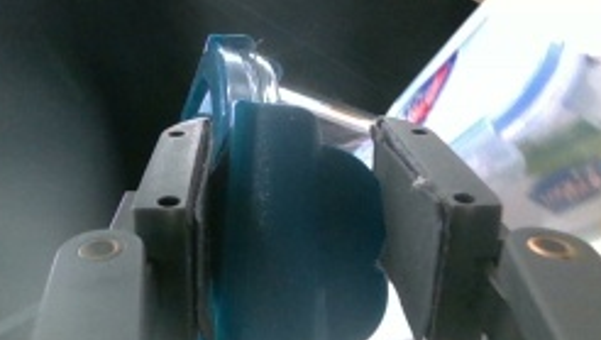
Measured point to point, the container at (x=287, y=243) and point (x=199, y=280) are 1.8 cm apart.
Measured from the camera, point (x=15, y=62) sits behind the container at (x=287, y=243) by 128.8 cm.
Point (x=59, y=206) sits 134.2 cm from the camera.
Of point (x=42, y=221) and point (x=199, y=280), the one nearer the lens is point (x=199, y=280).
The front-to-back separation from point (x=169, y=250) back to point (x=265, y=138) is 2.2 cm.
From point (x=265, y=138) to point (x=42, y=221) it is 138.2 cm.
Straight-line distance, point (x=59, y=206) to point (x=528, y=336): 143.7 cm.
